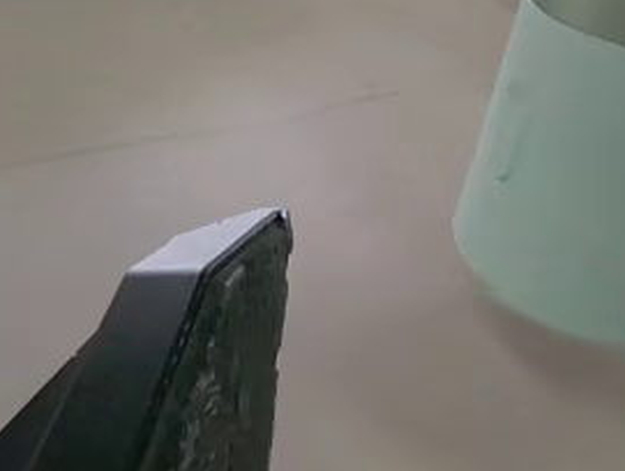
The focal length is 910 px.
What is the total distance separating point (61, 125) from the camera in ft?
1.168

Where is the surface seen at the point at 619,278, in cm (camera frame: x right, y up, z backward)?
(6.8, -1.0, -19.5)

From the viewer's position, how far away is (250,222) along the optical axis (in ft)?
0.328

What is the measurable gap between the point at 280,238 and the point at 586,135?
0.356ft

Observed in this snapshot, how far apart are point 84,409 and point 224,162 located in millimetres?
273

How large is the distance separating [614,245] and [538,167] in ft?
0.080

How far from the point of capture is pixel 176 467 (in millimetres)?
67

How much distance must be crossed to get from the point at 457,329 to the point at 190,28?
234mm

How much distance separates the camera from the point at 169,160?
1.110 feet

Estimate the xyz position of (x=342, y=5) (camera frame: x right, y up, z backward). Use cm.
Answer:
(1.6, 11.9, -46.8)

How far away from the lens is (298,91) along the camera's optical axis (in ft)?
1.272

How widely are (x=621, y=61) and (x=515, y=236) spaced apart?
5.0 centimetres

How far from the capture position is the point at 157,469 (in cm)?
6.4

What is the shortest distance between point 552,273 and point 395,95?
19.7cm

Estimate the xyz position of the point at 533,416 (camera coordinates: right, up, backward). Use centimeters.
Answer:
(5.8, -4.8, -23.5)

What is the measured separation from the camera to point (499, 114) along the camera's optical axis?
213 mm

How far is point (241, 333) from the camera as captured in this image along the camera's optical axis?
8.3 cm

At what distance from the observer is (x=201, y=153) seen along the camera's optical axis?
1.127 feet
